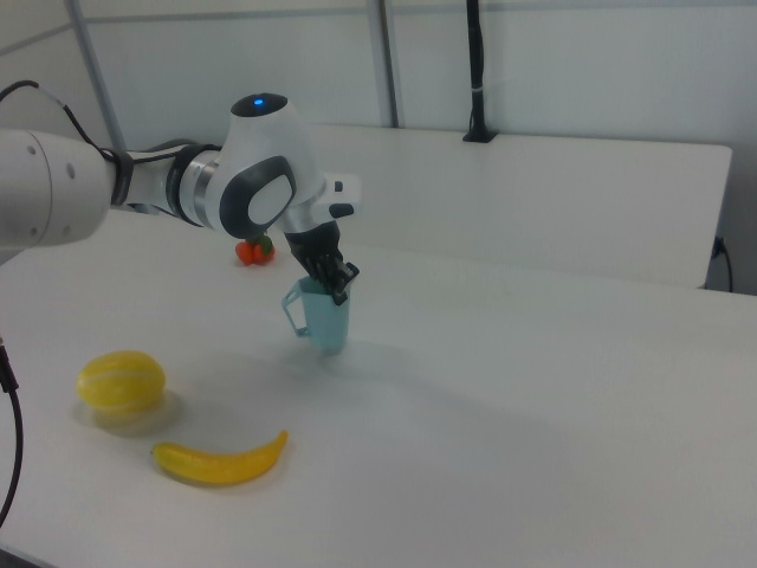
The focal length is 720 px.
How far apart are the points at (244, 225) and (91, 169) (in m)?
0.21
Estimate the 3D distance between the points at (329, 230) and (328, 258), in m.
0.04
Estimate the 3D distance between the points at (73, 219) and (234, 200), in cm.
20.4
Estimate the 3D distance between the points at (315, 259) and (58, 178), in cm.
45.1
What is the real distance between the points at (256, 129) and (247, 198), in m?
0.08
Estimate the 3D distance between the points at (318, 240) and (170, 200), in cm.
20.4
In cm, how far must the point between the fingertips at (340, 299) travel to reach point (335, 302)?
1.5
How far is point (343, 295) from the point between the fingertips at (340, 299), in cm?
2.4
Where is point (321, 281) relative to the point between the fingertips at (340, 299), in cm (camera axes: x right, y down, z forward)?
-2.7, -2.9, -3.4
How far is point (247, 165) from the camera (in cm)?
83.5
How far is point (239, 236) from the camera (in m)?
0.86
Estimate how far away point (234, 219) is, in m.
0.83
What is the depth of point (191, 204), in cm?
85.5
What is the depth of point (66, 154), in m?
0.65
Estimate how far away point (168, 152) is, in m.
0.88
